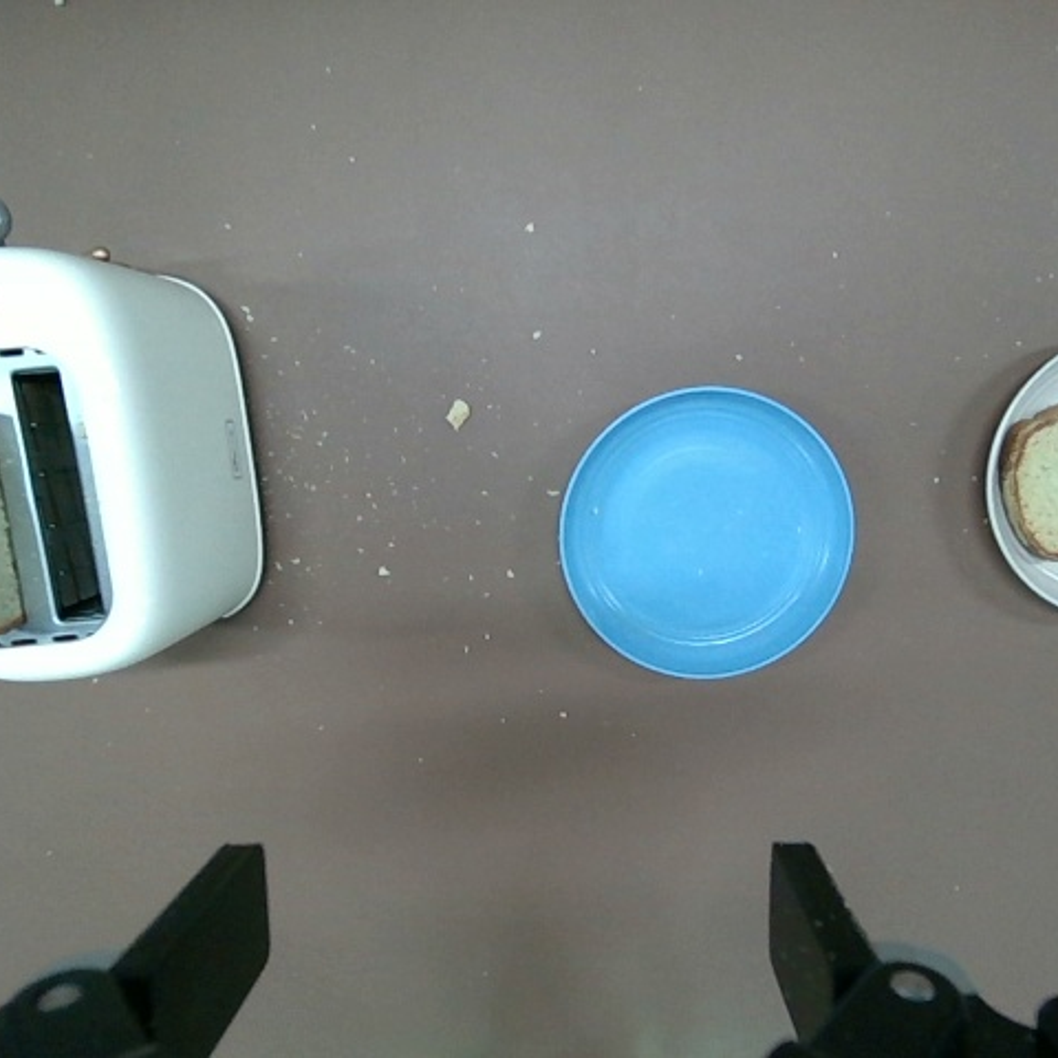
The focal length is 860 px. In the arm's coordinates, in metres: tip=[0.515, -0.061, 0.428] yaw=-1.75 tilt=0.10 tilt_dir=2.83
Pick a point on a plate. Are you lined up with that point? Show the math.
Plate: at (708, 505)
Where the gripper would land: (568, 518)
Gap right in the picture ≈ 0.096 m
Gap up in the picture ≈ 0.004 m
Picture right, in the arm's axes = (cos(yaw), sin(yaw)) = (cos(-1.75), sin(-1.75)) = (-0.178, -0.984)
Picture up, in the arm's axes = (-sin(yaw), cos(yaw)) = (0.984, -0.178)
Move = gap right * picture right + gap up * picture up = 0.096 * (-0.178, -0.984) + 0.004 * (0.984, -0.178) = (-0.013, -0.095) m
New position = tip + move = (0.515, -0.061) + (-0.013, -0.095) = (0.502, -0.156) m
Length of the move = sqrt((-0.013)^2 + (-0.095)^2) = 0.096 m
Lined up (within 0.02 m)? 0.096 >= 0.02, so no
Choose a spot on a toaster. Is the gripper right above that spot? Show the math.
Toaster: at (100, 364)
Where the gripper would land: (568, 518)
Gap right in the picture ≈ -0.227 m
Gap up in the picture ≈ 0.104 m
Picture right, in the arm's axes = (cos(yaw), sin(yaw)) = (cos(-1.75), sin(-1.75)) = (-0.178, -0.984)
Picture up, in the arm's axes = (-sin(yaw), cos(yaw)) = (0.984, -0.178)
Move = gap right * picture right + gap up * picture up = -0.227 * (-0.178, -0.984) + 0.104 * (0.984, -0.178) = (0.143, 0.205) m
New position = tip + move = (0.515, -0.061) + (0.143, 0.205) = (0.658, 0.144) m
Length of the move = sqrt(0.143^2 + 0.205^2) = 0.250 m
Lined up (within 0.02 m)? 0.250 >= 0.02, so no
